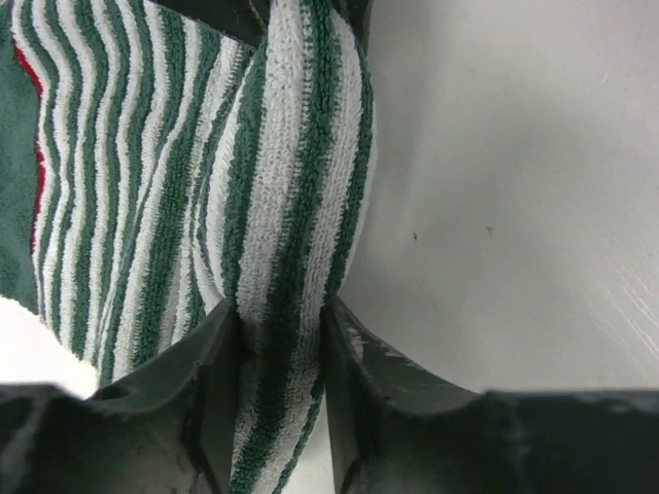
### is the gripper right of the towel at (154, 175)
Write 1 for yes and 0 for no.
1

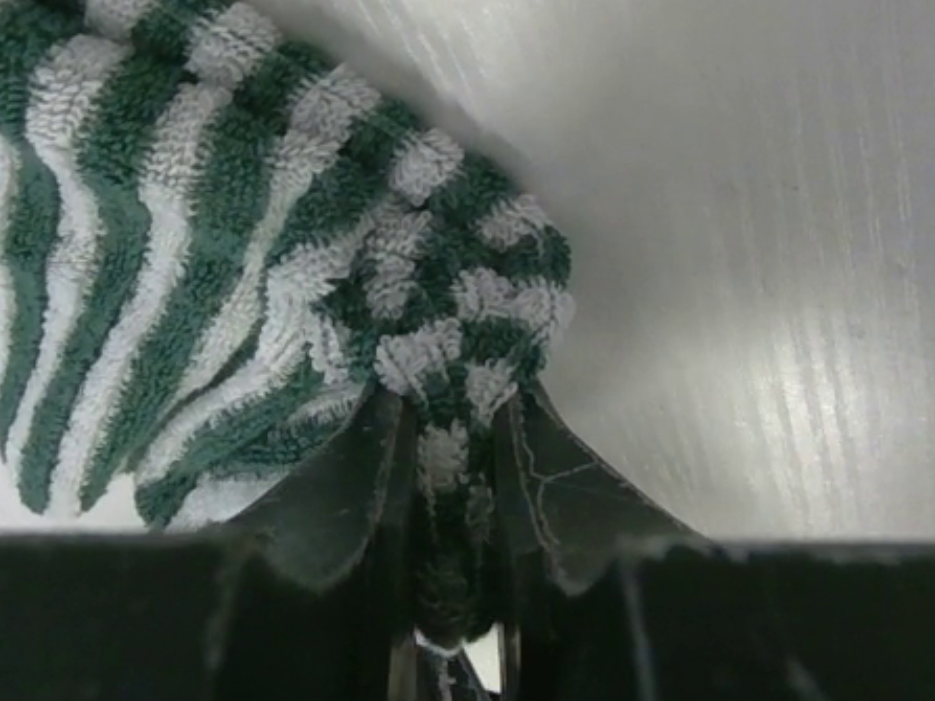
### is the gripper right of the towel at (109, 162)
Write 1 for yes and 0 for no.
1

